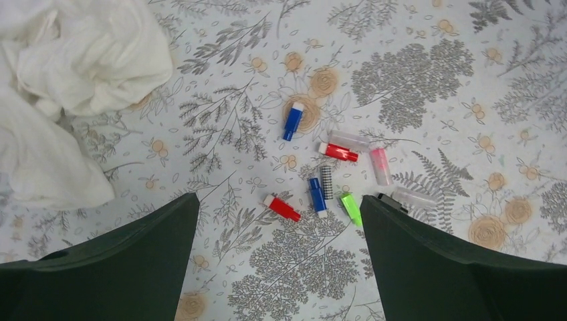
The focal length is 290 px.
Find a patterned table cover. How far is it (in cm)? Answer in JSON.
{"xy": [432, 75], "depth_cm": 30.3}
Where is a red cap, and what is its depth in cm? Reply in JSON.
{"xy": [274, 203], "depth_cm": 29.6}
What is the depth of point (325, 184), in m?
0.30
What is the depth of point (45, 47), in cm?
25.4
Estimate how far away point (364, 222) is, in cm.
14.7
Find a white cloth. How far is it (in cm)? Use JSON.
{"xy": [85, 58], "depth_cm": 25.3}
